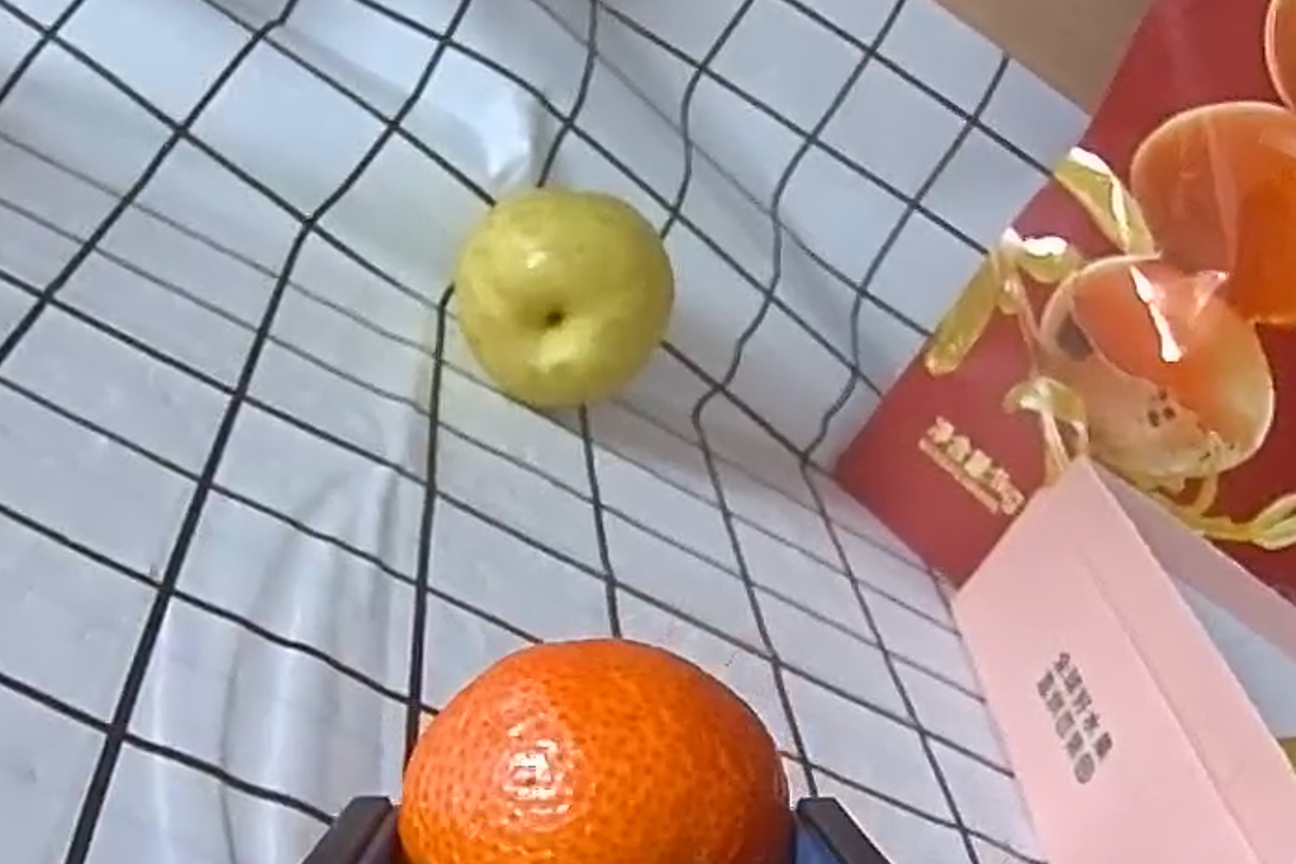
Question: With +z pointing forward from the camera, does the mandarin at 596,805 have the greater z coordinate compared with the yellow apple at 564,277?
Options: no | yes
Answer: no

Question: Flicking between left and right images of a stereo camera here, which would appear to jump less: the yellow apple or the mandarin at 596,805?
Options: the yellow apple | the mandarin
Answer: the yellow apple

